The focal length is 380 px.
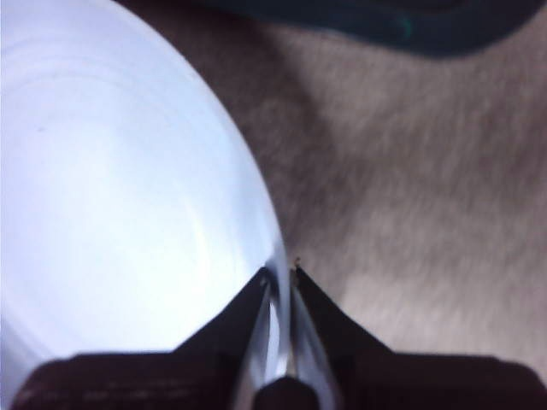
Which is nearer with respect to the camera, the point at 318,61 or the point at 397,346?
the point at 318,61

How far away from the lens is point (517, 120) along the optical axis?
0.11 meters

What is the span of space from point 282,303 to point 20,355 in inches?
5.81

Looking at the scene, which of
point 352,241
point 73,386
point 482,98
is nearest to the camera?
point 73,386

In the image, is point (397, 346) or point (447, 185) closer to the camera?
point (447, 185)

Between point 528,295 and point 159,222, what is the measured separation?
0.433 ft

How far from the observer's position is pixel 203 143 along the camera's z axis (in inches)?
5.35

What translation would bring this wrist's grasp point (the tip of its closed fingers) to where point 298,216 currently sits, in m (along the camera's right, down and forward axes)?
(0.006, -0.025, 0.013)

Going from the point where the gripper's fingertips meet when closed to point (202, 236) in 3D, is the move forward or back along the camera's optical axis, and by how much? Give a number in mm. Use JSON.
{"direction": "forward", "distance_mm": 25}

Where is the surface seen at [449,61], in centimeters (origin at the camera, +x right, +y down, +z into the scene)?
(4.8, -4.0, 11.0)

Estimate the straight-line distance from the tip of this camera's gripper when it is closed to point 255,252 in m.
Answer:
0.02

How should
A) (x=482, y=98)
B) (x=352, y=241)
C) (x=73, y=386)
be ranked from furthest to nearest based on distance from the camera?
(x=352, y=241) > (x=482, y=98) > (x=73, y=386)

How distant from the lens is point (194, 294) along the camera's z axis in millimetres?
156

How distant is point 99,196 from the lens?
0.16 meters

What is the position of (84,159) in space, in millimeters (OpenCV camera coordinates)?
(-78, -18, 154)

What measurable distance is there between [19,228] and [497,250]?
191mm

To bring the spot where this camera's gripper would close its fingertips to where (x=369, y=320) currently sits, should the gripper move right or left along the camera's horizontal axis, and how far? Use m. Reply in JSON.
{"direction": "right", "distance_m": 0.032}

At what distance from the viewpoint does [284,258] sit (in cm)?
11.7

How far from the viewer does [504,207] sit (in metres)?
0.12

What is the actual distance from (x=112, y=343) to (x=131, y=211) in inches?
2.62

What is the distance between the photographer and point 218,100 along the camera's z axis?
126 millimetres

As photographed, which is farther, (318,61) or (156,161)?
(156,161)

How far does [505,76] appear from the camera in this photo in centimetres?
10.8

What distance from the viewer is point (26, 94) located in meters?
0.15

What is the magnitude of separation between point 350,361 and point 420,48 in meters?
0.09

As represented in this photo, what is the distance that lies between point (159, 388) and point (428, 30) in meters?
0.10

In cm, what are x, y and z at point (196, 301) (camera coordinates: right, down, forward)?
(-3.4, 4.0, 15.7)
